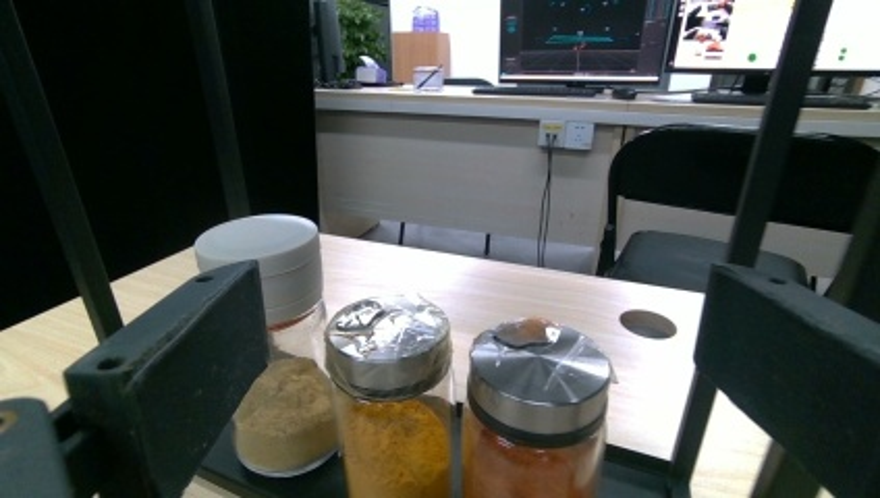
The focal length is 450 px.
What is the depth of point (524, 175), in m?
1.676
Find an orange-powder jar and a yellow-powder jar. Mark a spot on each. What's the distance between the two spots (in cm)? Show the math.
Orange-powder jar: pixel (534, 413), depth ≈ 17.0 cm
Yellow-powder jar: pixel (391, 399), depth ≈ 19.5 cm
Gap in the image plane ≈ 5.7 cm
Depth gap = 19.5 - 17.0 = 2.5 cm
Total distance = √(gap in the image plane² + depth gap²) = √(5.7² + 2.5²) = 6.2 cm
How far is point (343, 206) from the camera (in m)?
2.023
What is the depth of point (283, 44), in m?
1.340
